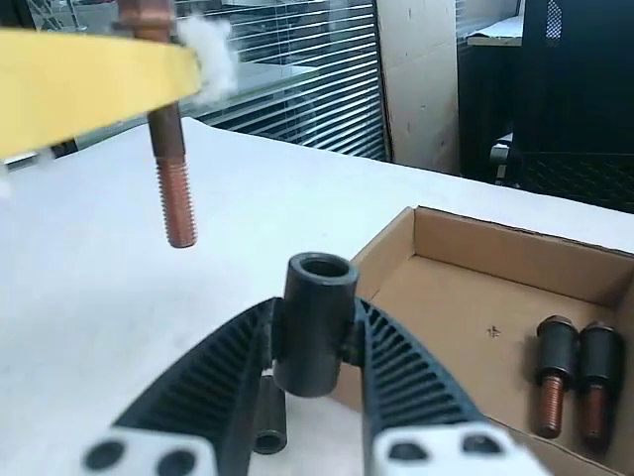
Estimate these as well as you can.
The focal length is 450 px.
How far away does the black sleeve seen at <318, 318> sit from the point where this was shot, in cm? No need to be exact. 11
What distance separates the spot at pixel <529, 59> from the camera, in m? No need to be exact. 0.66
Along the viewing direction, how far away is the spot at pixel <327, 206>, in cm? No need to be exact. 42
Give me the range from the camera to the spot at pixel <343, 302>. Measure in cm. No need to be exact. 11
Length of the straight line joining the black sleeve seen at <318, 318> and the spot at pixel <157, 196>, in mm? 386
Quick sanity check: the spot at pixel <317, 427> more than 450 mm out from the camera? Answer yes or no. no
